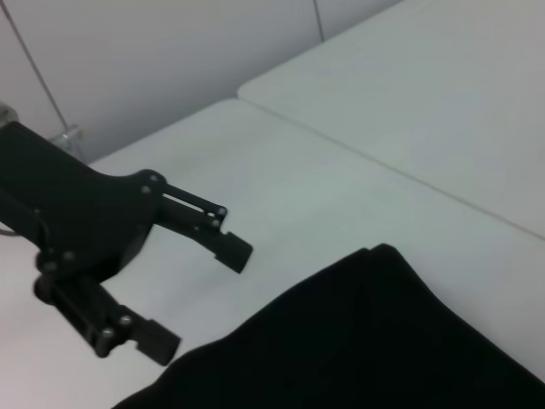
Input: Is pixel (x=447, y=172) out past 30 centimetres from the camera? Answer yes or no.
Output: yes
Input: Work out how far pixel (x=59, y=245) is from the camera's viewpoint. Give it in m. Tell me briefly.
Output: In camera coordinates, pixel (x=59, y=245) has a depth of 0.307 metres.
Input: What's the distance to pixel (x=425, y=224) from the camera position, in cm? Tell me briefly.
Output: Pixel (x=425, y=224) is at a depth of 49.9 centimetres.
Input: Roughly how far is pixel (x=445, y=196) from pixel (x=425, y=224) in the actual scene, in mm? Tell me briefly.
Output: Going straight from pixel (x=445, y=196) to pixel (x=425, y=224) covers 41 millimetres.
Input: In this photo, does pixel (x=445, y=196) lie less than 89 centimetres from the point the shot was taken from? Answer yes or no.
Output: yes
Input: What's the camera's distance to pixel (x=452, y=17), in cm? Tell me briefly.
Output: Pixel (x=452, y=17) sits 83.4 centimetres from the camera.
